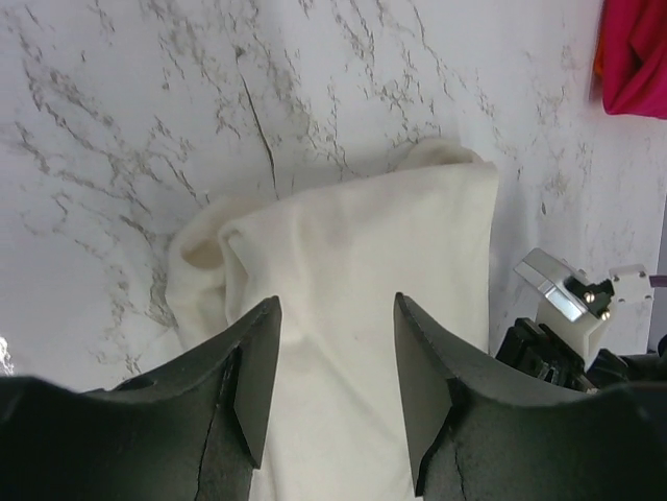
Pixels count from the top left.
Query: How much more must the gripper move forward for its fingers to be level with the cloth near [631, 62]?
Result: 25.4 cm.
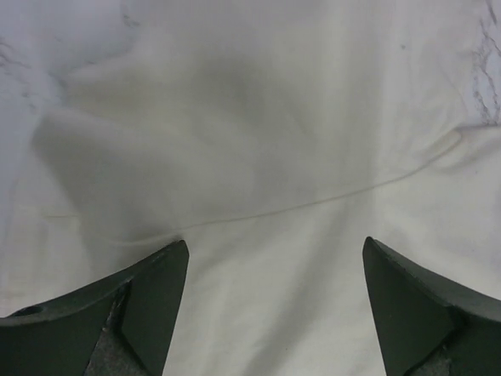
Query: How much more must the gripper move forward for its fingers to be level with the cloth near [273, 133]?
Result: 4.8 cm.
